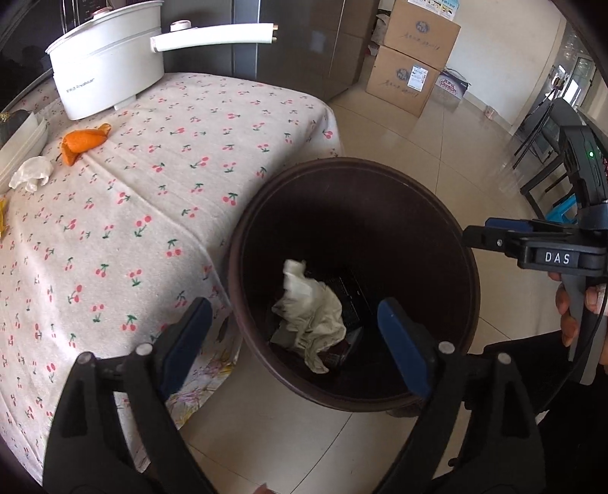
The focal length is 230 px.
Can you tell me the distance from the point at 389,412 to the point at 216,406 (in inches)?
13.22

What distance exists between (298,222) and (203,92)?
9.50 inches

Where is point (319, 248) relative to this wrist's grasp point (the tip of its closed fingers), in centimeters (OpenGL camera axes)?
(4.2, 1.9, -25.4)

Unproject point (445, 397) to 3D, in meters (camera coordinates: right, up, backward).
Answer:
(0.043, -0.045, -0.044)

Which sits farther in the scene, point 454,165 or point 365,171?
point 454,165

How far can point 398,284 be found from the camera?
1.122ft

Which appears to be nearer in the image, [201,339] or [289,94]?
[201,339]

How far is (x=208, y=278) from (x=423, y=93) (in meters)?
1.261

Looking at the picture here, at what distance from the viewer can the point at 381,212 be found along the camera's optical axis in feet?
0.993

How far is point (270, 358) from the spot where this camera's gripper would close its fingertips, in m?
0.050

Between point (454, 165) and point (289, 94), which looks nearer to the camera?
point (289, 94)

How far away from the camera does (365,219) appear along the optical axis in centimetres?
32.1

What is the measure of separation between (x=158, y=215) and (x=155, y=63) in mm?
340

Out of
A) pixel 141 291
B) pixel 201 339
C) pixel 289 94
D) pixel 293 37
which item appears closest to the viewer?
pixel 201 339

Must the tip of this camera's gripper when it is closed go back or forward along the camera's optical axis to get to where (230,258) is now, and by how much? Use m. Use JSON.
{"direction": "forward", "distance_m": 0.047}

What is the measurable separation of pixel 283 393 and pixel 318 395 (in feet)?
0.958

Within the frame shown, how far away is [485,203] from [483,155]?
0.499 meters

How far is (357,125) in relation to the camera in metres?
0.812

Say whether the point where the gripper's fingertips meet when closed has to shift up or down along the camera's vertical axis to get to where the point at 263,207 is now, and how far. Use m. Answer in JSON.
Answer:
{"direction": "up", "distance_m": 0.064}

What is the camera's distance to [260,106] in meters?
0.255

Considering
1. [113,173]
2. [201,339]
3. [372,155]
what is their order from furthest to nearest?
1. [372,155]
2. [113,173]
3. [201,339]

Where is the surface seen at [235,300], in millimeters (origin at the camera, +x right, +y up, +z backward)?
(-42, -44, -161)

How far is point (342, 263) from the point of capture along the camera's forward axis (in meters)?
0.420

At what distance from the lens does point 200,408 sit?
322 millimetres

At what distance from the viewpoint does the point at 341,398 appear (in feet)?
0.439

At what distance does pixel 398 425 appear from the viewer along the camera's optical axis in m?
0.336

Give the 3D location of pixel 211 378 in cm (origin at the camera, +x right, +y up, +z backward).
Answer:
(-10.2, -17.4, -24.1)
